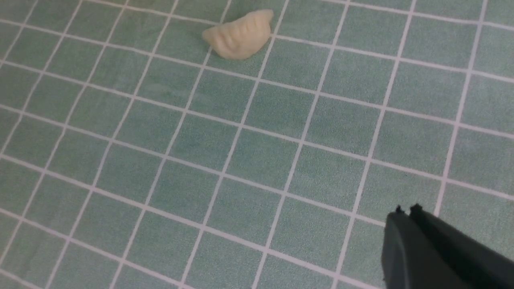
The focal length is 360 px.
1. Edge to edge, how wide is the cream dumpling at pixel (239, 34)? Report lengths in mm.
My estimate is 30 mm.
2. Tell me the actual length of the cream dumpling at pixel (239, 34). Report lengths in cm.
5.0 cm, roughly.
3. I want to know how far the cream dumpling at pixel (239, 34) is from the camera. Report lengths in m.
The camera is 0.278 m from the cream dumpling at pixel (239, 34).
